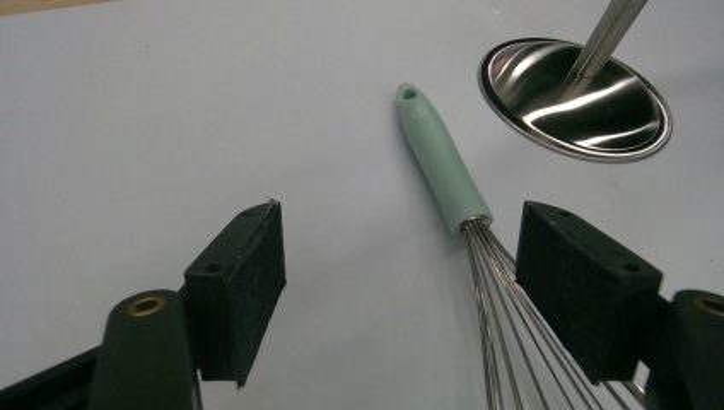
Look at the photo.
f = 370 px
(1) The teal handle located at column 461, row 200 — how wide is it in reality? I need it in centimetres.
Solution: 2.2 cm
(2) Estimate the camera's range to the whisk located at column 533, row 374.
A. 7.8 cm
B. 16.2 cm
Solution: B
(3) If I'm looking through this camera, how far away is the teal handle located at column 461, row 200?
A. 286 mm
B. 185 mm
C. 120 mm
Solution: B
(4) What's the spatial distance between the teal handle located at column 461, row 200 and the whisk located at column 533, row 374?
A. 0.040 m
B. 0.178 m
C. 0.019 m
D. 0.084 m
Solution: D
